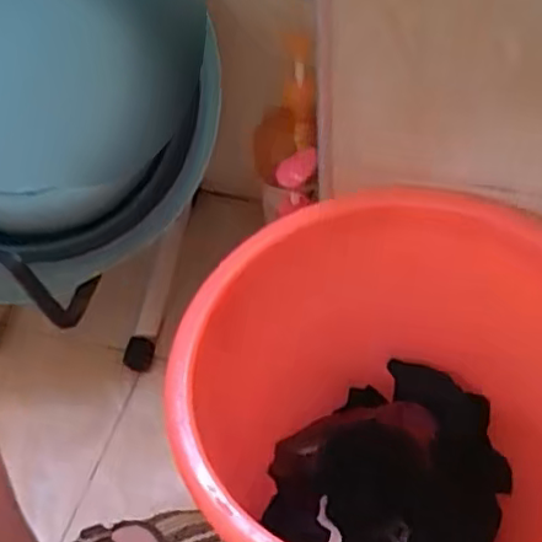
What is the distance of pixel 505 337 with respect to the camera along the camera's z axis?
1.907ft

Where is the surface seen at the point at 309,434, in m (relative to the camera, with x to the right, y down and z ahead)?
(0.036, 0.156, 0.678)

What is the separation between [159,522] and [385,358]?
0.27m

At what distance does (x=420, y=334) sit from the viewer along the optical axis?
60.2 centimetres

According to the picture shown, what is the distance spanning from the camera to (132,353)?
0.85 m

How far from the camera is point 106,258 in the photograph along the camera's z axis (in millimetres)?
775

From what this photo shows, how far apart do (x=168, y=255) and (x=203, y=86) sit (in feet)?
1.37

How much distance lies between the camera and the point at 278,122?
781 mm

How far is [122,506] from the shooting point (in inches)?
30.54

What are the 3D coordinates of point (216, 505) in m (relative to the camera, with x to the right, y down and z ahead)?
(-0.032, 0.140, 0.423)

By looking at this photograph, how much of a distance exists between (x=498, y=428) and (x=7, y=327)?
1.925ft

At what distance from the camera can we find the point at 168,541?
2.197 ft

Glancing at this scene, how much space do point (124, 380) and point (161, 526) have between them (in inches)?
8.28

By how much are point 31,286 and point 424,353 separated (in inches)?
14.55

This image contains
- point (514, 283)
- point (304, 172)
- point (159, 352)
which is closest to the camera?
point (514, 283)

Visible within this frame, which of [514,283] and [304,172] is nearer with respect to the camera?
[514,283]

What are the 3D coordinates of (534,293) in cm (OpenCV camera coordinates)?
(19.7, 1.9, 54.7)

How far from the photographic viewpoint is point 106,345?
86.3 cm

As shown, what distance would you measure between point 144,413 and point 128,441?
0.118 feet

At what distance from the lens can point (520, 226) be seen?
547 millimetres

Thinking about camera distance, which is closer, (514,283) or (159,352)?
(514,283)

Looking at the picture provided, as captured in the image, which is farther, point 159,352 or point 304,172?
point 159,352

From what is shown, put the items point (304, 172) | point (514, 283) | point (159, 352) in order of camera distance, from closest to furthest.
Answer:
point (514, 283) → point (304, 172) → point (159, 352)
